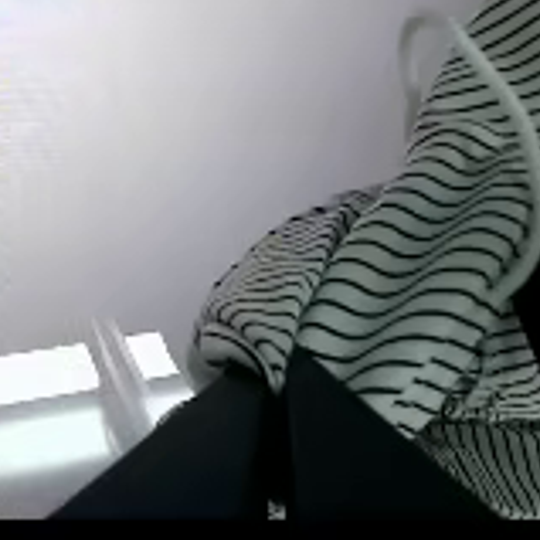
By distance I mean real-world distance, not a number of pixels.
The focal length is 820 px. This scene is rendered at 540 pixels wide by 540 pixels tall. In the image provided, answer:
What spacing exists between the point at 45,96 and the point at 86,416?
117 mm

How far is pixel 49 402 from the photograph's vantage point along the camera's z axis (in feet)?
0.948

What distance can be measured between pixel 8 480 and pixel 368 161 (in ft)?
0.581

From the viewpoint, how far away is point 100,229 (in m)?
0.272

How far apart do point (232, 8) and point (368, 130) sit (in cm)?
7.1

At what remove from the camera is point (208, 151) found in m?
0.279

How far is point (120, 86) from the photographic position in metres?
0.260

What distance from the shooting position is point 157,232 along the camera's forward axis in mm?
279

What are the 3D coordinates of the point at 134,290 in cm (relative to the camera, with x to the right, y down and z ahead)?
(-4.7, 0.7, 28.4)

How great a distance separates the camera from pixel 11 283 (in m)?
0.266

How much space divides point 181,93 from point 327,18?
0.189 ft

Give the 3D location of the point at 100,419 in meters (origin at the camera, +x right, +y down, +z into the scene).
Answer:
(-0.063, 0.055, 0.302)

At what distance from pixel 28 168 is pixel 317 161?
10.2cm

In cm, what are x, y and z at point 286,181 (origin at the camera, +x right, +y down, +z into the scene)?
(0.6, -3.2, 29.5)

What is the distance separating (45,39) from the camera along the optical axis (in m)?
0.245

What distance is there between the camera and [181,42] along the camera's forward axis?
0.262m

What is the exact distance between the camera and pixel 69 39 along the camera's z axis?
248 millimetres

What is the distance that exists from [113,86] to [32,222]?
0.168ft
